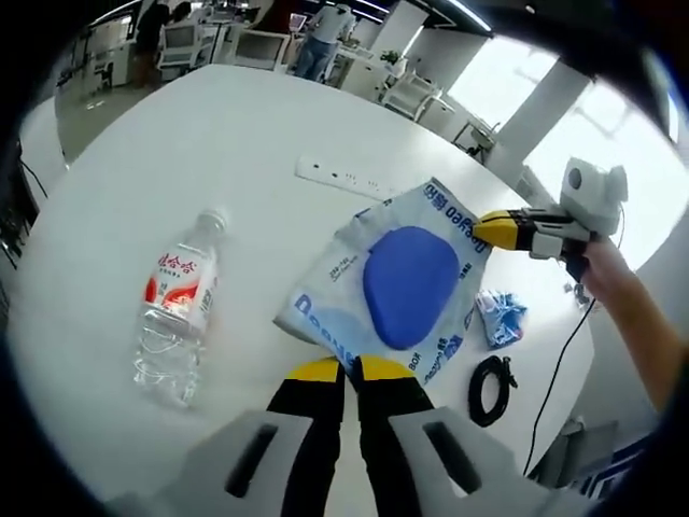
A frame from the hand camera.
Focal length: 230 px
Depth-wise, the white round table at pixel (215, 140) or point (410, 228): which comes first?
point (410, 228)
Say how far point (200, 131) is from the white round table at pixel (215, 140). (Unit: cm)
4.6
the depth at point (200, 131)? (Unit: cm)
28.3
